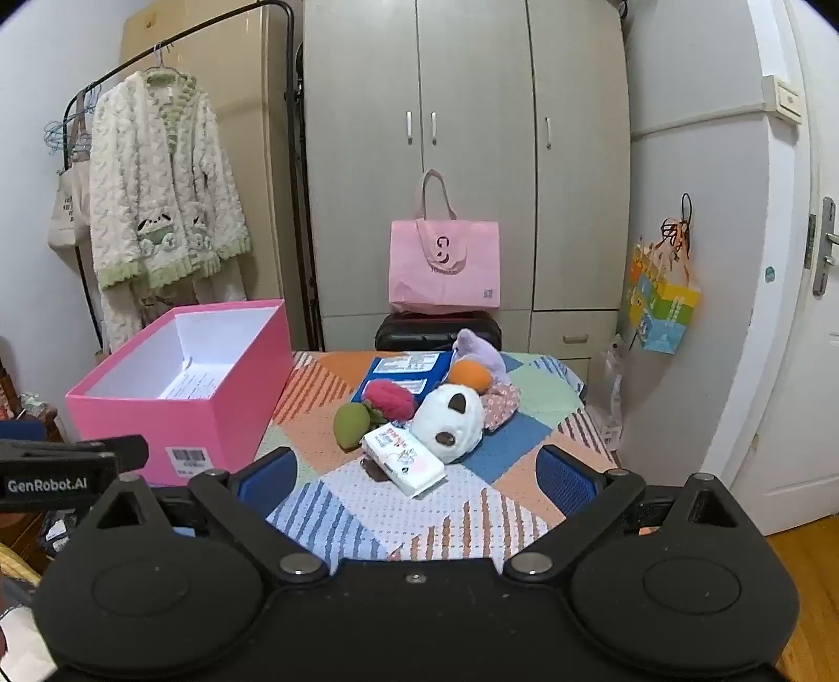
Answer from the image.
Width of the white plush at 447,425 please.
7.1 cm.
Give me the range from the camera to the pink box.
55.3 cm.
What's the camera depth reading for the white tissue pack?
36.9 cm.
What's the distance to the pink bag from the camera position?
108.9 cm.
